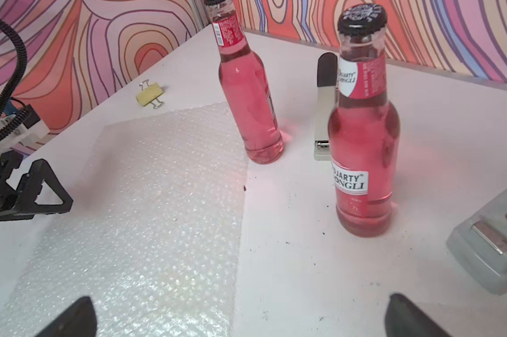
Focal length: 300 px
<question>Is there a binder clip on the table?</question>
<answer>Yes, a yellow one.</answer>
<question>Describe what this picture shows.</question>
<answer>Two glass bottles of pink liquid stand on a white table beside a sheet of bubble wrap, with a small clip, a stapler-like object and a grey device nearby and a colourful wavy-patterned backdrop behind.</answer>
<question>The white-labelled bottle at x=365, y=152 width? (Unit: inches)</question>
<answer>2.1 inches</answer>
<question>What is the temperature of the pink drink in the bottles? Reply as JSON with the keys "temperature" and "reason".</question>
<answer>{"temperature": null, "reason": "The photo can't show how warm or cold the drink is."}</answer>
